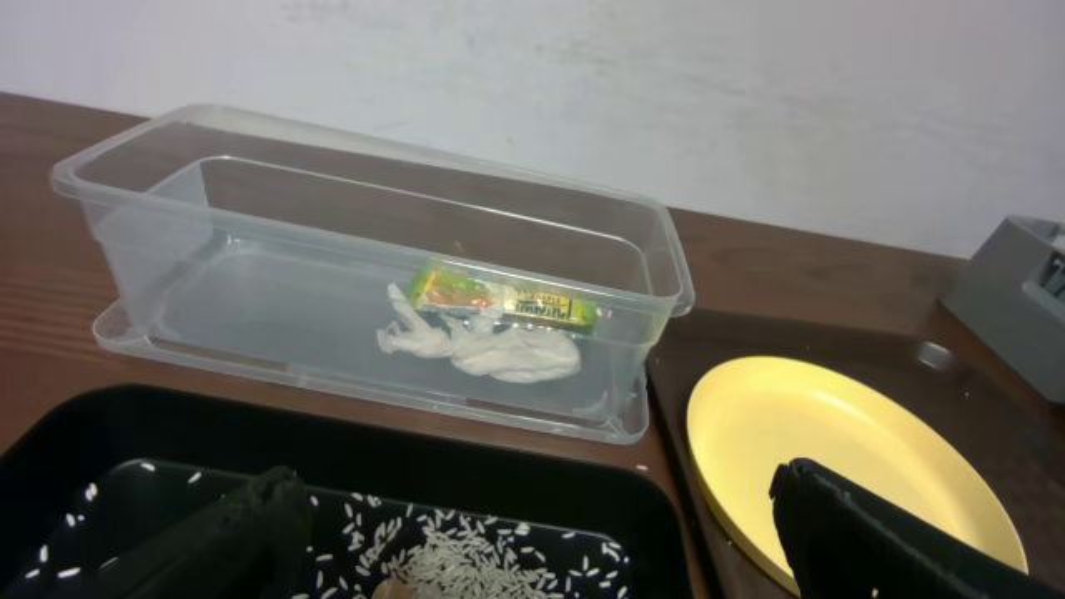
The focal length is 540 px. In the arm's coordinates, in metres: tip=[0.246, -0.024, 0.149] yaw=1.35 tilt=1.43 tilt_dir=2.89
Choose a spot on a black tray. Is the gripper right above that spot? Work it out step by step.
Black tray: at (120, 430)
Going straight down, the gripper lands: below the picture
Error right in the picture ≈ -0.158 m
Error up in the picture ≈ 0.102 m
Picture right, in the arm's axes = (cos(yaw), sin(yaw)) = (cos(1.35), sin(1.35)) = (0.219, 0.976)
Picture up, in the arm's axes = (-sin(yaw), cos(yaw)) = (-0.976, 0.219)
Move = error right × picture right + error up × picture up = -0.158 × (0.219, 0.976) + 0.102 × (-0.976, 0.219) = (-0.134, -0.132) m
Target = tip + move = (0.246, -0.024) + (-0.134, -0.132) = (0.112, -0.156) m
Length of the move = √((-0.134)² + (-0.132)²) = 0.188 m
Lined up (within 0.02 m)? 0.188 ≥ 0.02, so no
